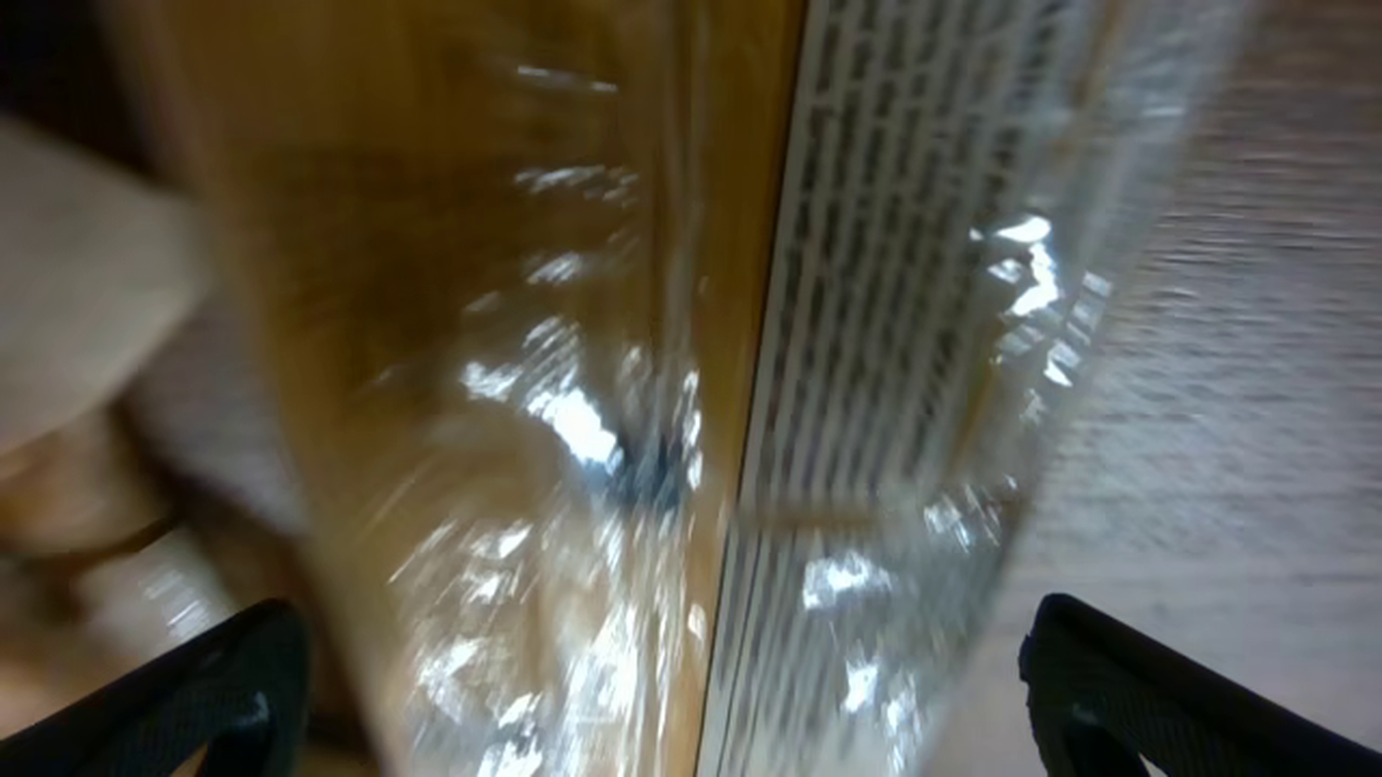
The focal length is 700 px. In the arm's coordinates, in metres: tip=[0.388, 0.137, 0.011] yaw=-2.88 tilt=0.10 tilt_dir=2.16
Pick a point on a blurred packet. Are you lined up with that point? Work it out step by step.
Blurred packet: pixel (651, 389)
Where the gripper would land: (685, 538)
Error right in the image ≈ -0.005 m
Error up in the image ≈ 0.028 m
Image right, in the arm's axes = (cos(yaw), sin(yaw)) = (cos(-2.88), sin(-2.88)) = (-0.966, -0.259)
Image up, in the arm's axes = (-sin(yaw), cos(yaw)) = (0.259, -0.966)
Move = error right * image right + error up * image up = -0.005 * (-0.966, -0.259) + 0.028 * (0.259, -0.966) = (0.012, -0.026) m
Goal = tip + move = (0.388, 0.137) + (0.012, -0.026) = (0.400, 0.111) m
Length of the move = sqrt(0.012^2 + (-0.026)^2) = 0.029 m
Lined up (within 0.02 m)? 0.029 >= 0.02, so no
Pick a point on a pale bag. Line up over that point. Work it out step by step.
Pale bag: pixel (78, 292)
Where the gripper would land: (685, 538)
Error right in the image ≈ -0.077 m
Error up in the image ≈ 0.042 m
Image right, in the arm's axes = (cos(yaw), sin(yaw)) = (cos(-2.88), sin(-2.88)) = (-0.966, -0.259)
Image up, in the arm's axes = (-sin(yaw), cos(yaw)) = (0.259, -0.966)
Move = error right * image right + error up * image up = -0.077 * (-0.966, -0.259) + 0.042 * (0.259, -0.966) = (0.085, -0.021) m
Goal = tip + move = (0.388, 0.137) + (0.085, -0.021) = (0.473, 0.116) m
Length of the move = sqrt(0.085^2 + (-0.021)^2) = 0.088 m
Lined up already (within 0.02 m)? 0.088 >= 0.02, so no
